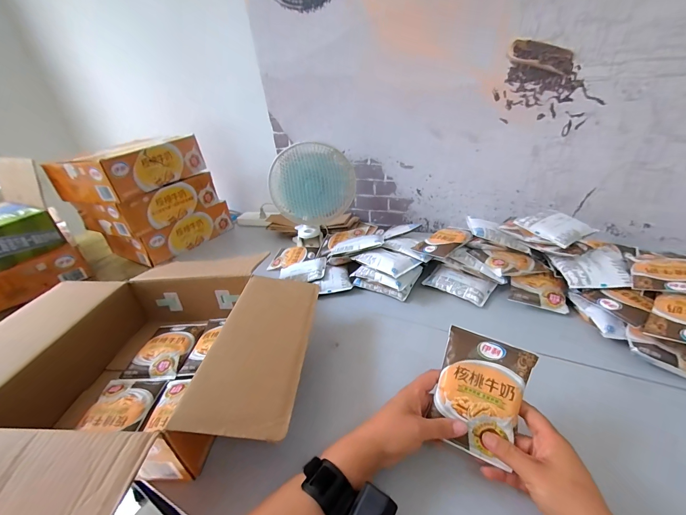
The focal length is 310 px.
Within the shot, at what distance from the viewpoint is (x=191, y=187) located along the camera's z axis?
0.949 meters

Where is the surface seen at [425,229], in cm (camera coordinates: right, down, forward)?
(24.6, -8.3, 92.9)

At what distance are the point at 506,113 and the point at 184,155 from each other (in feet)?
2.822

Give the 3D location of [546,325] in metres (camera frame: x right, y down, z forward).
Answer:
(0.355, 0.117, 0.538)

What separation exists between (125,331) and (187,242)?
0.436 metres

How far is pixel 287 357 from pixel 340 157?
0.512 m

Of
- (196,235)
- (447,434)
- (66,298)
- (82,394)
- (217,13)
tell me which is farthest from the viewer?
(217,13)

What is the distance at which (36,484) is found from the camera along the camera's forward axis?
1.027 ft

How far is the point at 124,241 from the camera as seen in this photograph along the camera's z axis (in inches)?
37.53

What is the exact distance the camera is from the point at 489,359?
0.373 m

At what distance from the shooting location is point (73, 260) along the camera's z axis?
0.911 metres

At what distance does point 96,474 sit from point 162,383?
0.699 feet

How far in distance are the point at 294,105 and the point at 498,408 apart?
35.09 inches

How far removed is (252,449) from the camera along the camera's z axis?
17.38 inches

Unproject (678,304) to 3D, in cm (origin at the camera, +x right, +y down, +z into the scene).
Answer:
(48.5, 6.8, 44.8)

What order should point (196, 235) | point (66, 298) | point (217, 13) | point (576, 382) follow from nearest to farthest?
point (576, 382)
point (66, 298)
point (196, 235)
point (217, 13)

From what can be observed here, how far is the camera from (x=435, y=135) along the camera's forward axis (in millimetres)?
787

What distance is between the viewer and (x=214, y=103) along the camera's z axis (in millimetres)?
1348

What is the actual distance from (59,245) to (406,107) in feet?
3.460

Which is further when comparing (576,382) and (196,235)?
(196,235)

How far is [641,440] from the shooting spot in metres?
0.391

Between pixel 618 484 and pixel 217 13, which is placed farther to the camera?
pixel 217 13

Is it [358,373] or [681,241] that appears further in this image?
[681,241]
